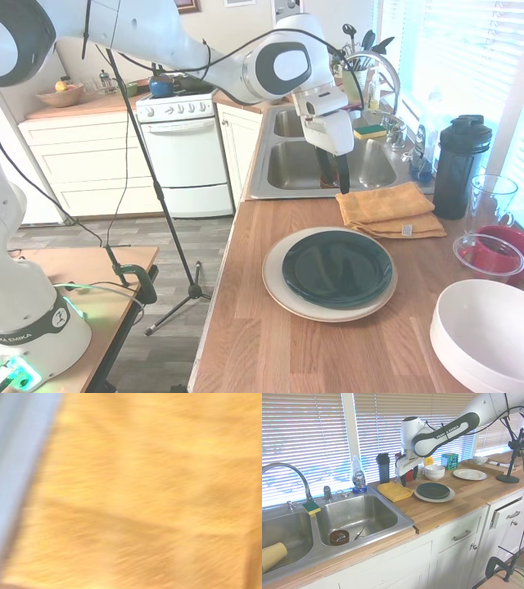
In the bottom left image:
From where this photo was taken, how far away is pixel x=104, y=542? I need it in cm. Pixel x=104, y=542 sits about 23.7 centimeters away.
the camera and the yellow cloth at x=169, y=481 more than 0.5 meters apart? no
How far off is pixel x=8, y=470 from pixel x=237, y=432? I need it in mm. About 154 millimeters apart.
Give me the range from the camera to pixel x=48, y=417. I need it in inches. I'd estimate 10.1 inches.
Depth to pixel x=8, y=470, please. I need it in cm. About 24.5 centimeters from the camera.
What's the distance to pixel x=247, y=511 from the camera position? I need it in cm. Depth: 25.7 centimeters.
